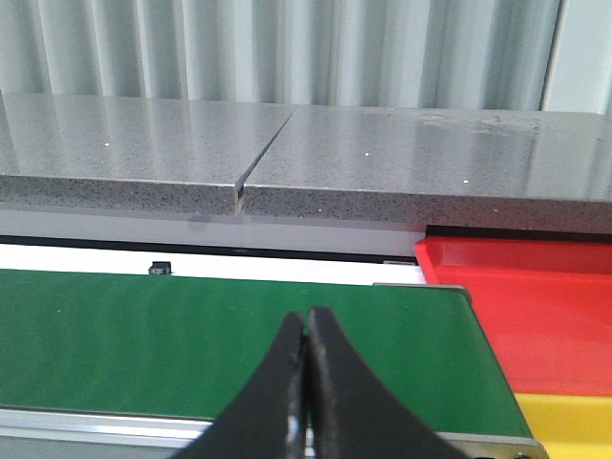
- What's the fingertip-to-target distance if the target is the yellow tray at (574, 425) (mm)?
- 297 mm.
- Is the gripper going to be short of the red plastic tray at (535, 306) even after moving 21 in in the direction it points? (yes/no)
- No.
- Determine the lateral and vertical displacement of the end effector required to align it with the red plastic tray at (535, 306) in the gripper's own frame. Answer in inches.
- 9.2 in to the right / 7.2 in down.
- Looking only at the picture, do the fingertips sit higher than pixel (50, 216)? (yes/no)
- No.
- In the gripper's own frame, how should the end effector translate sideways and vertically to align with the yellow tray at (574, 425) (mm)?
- 181 mm to the right / 175 mm down.
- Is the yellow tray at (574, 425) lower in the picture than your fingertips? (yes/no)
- Yes.
